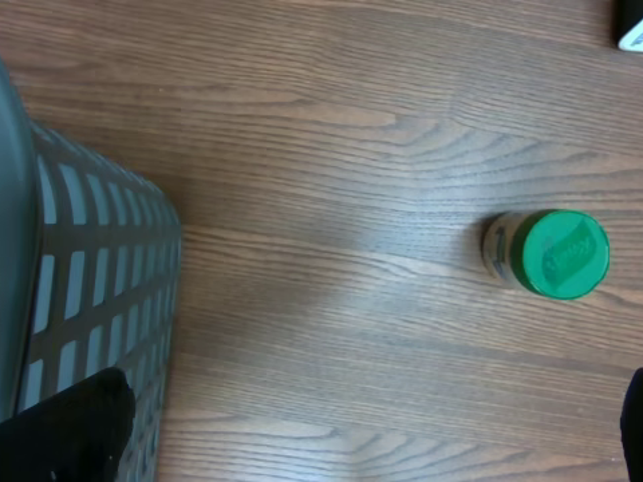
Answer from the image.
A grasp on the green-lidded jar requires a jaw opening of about 61 mm.
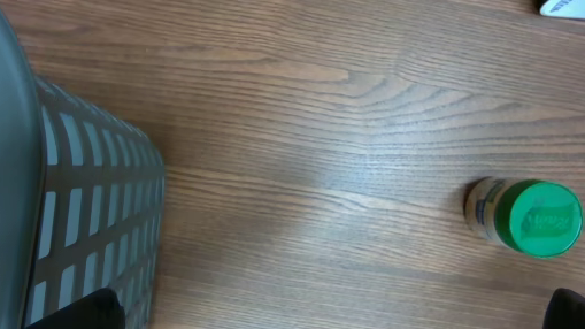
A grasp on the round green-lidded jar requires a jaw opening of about 58 mm.
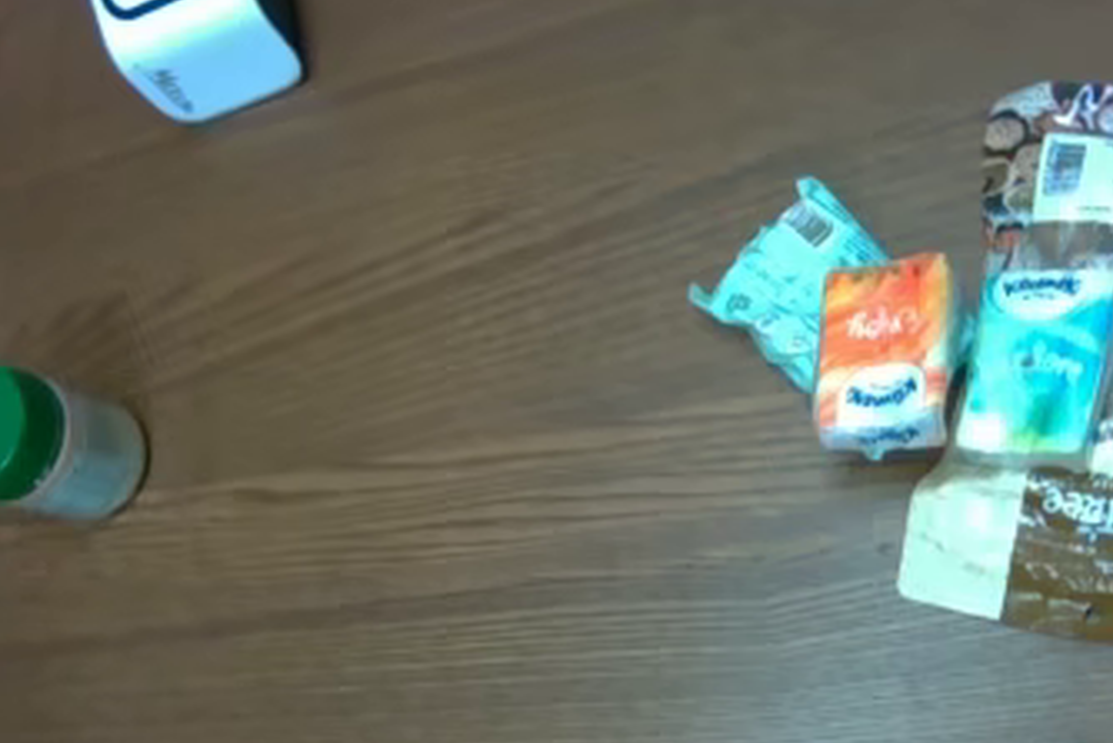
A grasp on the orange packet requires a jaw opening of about 50 mm.
